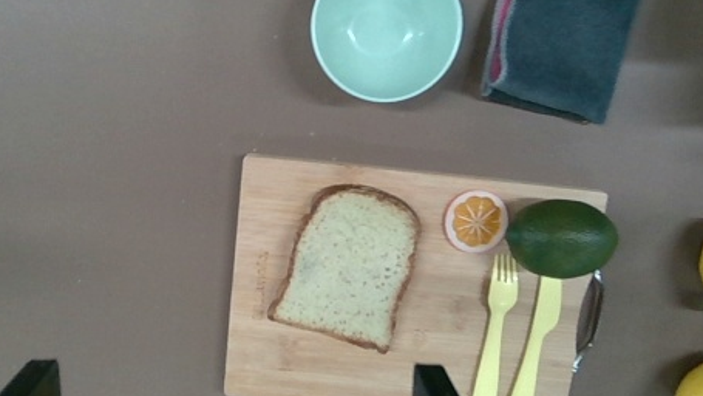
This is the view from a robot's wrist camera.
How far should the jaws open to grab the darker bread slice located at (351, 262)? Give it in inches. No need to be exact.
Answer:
Roughly 4 inches.
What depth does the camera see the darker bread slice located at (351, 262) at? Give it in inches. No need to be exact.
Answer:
I'd say 21 inches.
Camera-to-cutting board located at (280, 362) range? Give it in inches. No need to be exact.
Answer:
The cutting board located at (280, 362) sits about 23 inches away.
